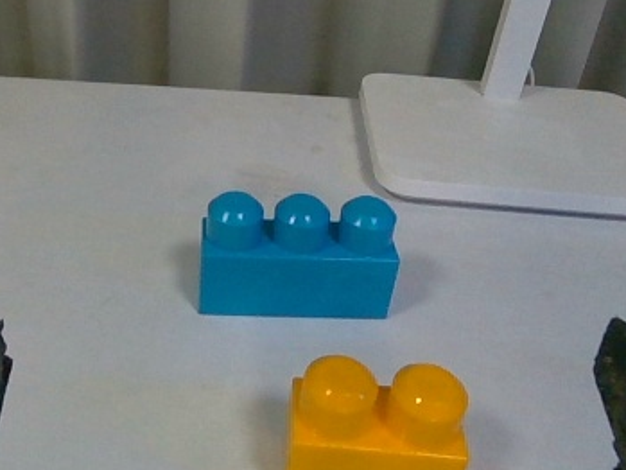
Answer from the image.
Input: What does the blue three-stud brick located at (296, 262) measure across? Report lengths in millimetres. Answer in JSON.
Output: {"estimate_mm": 62}
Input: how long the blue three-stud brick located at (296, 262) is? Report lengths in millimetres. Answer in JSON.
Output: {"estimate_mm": 94}
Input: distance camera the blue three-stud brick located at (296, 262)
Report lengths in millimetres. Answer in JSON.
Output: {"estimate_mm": 339}
